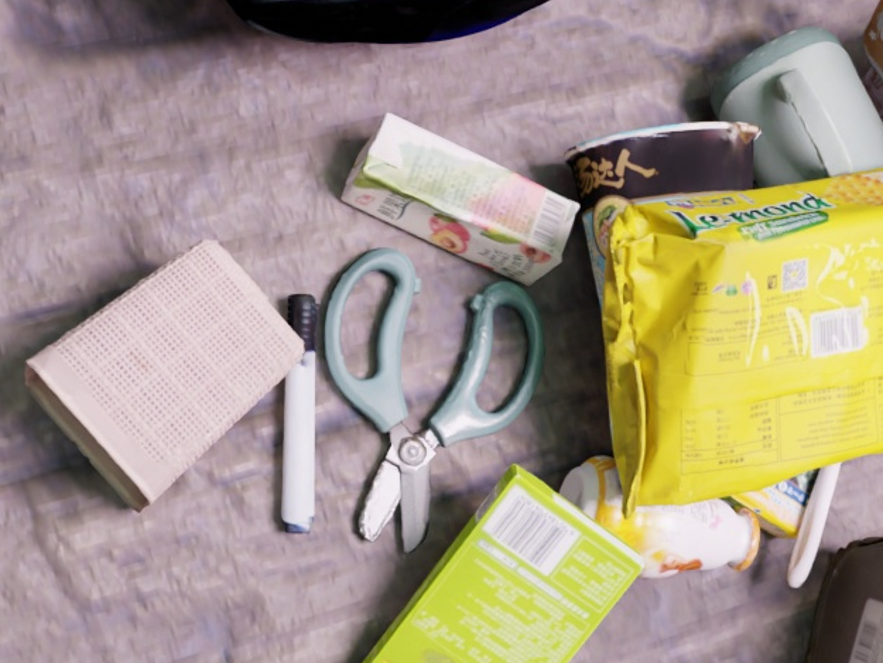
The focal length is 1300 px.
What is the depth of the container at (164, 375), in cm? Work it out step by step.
Opposite edges: (72, 442), (257, 284)
Real span ≈ 12.4 cm
Span in the image = √((257 - 72)² + (442 - 284)²) = 243 px
Distance = focal length × real span / span in the image = 1300 × 12.4 / 243 = 66.3 cm
